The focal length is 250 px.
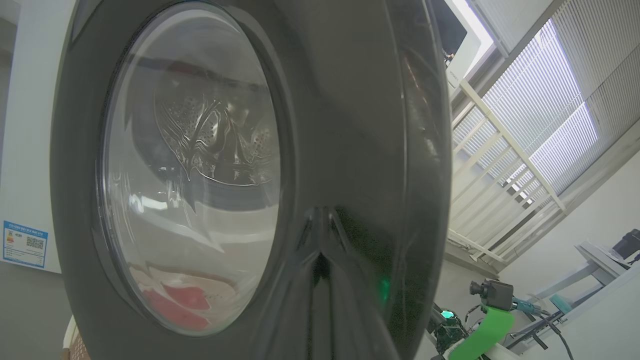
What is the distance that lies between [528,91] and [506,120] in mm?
209

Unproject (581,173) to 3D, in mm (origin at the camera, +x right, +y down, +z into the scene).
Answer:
(2299, -165, 2043)

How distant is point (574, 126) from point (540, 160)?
32.1 centimetres

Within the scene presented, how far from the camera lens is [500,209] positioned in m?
2.164

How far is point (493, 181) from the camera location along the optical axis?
195.4 cm

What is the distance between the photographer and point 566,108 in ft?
5.312

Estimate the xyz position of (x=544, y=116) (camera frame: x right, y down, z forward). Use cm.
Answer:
(154.4, -53.1, 162.4)

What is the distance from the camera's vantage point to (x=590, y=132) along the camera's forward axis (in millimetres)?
1794

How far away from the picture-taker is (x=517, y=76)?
141.4cm

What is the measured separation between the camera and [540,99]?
5.035ft

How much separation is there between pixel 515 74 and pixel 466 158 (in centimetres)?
59.2

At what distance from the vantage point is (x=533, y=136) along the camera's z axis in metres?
1.702

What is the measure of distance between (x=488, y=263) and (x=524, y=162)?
1.250m

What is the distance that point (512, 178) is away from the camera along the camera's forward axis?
6.342ft

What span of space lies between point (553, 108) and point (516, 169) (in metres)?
0.491

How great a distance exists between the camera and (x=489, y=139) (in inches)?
65.43

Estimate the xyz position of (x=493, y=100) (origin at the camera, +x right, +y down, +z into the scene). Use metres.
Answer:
(1.065, -0.574, 1.476)
